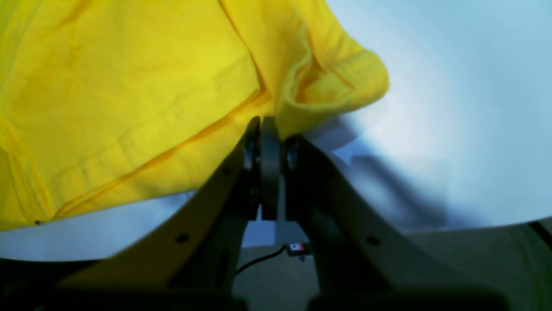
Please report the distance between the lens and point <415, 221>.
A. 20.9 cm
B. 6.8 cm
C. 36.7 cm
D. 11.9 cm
D. 11.9 cm
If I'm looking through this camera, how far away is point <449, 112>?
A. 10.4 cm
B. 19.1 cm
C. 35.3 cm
A. 10.4 cm
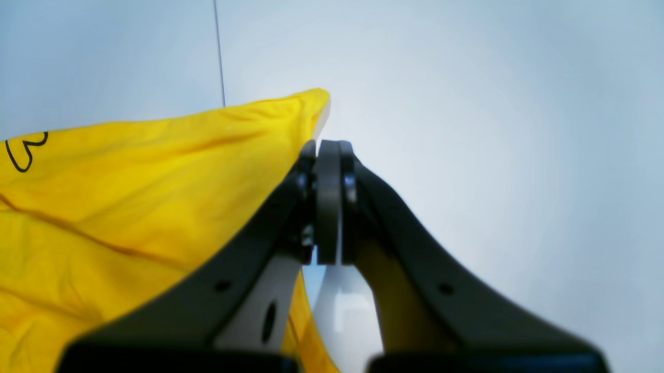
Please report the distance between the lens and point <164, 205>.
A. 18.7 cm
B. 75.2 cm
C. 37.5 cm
A. 18.7 cm
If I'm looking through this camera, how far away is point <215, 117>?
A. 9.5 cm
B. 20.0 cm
B. 20.0 cm
